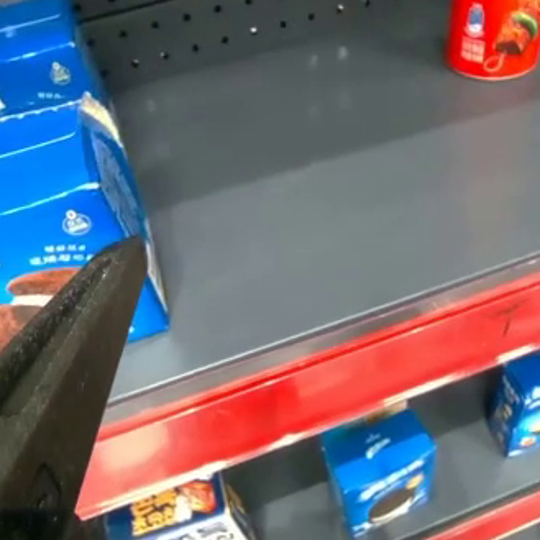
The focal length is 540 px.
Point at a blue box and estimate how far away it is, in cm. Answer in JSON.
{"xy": [379, 453], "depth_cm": 48.8}
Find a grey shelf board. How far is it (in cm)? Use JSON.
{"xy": [356, 178], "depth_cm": 32.3}
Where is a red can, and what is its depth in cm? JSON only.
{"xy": [499, 15], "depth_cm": 34.2}
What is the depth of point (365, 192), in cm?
31.4
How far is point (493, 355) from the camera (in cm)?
27.7
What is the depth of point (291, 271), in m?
0.281
